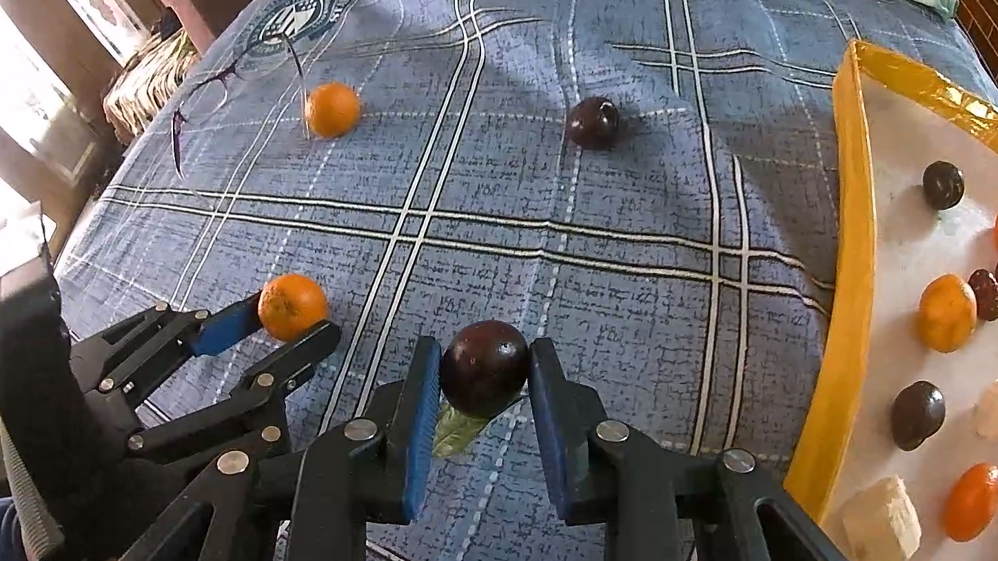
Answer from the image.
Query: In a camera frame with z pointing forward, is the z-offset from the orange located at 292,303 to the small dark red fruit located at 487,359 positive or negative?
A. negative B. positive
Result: A
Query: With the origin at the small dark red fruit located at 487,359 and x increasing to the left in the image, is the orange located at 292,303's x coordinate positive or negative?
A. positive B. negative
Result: A
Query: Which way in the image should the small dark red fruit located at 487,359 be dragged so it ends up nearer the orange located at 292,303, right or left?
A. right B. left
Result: B
